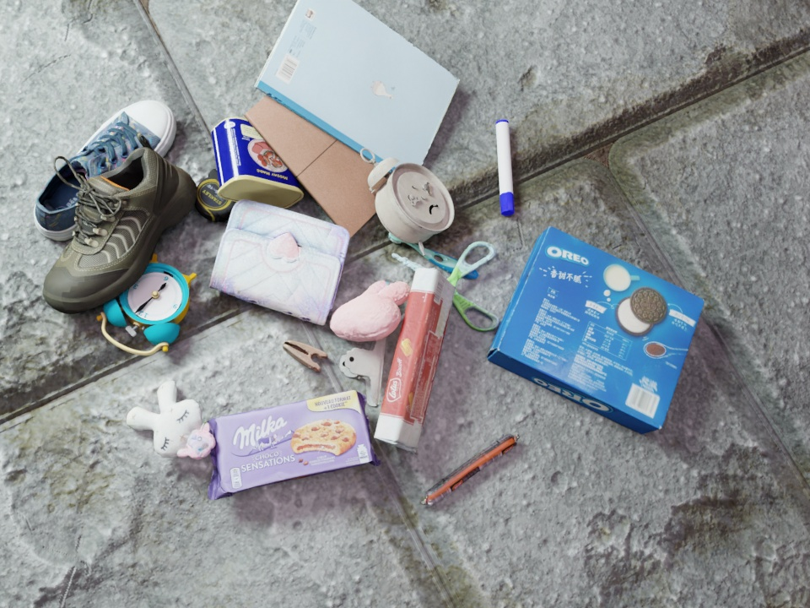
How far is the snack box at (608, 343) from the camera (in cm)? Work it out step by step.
Edge pixels: (512, 293), (681, 373)
Real span ≈ 24.9 cm
Span in the image = sqrt((681 - 512)^2 + (373 - 293)^2) = 187 px
Focal length ≈ 770 px
Depth = focal length * real span / span in the image = 770 * 24.9 / 187 = 102.5 cm
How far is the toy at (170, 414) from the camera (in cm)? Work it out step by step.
Edge pixels: (157, 390), (214, 445)
Real span ≈ 9.5 cm
Span in the image = sqrt((214 - 157)^2 + (445 - 390)^2) = 79 px
Depth = focal length * real span / span in the image = 770 * 9.5 / 79 = 92.6 cm
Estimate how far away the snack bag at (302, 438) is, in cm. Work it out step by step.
Edge pixels: (211, 459), (368, 424)
Real span ≈ 19.5 cm
Span in the image = sqrt((368 - 211)^2 + (459 - 424)^2) = 161 px
Depth = focal length * real span / span in the image = 770 * 19.5 / 161 = 93.3 cm
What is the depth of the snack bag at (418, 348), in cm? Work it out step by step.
Edge pixels: (437, 268), (393, 444)
Real span ≈ 22.7 cm
Span in the image = sqrt((437 - 393)^2 + (444 - 268)^2) = 181 px
Depth = focal length * real span / span in the image = 770 * 22.7 / 181 = 96.6 cm
